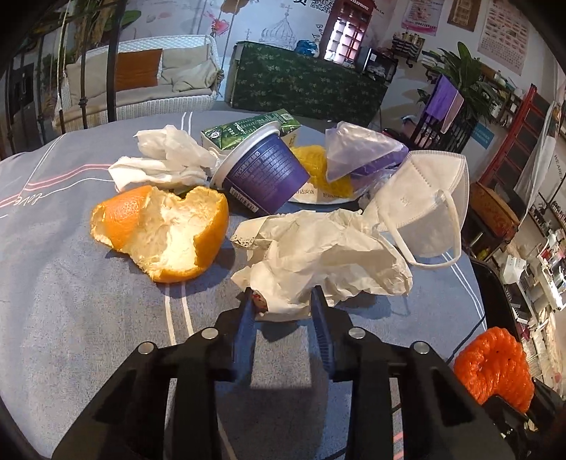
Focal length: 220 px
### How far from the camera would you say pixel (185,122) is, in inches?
Around 13 inches.

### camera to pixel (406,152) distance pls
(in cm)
Around 18 centimetres.

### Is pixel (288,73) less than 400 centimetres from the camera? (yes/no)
Yes.

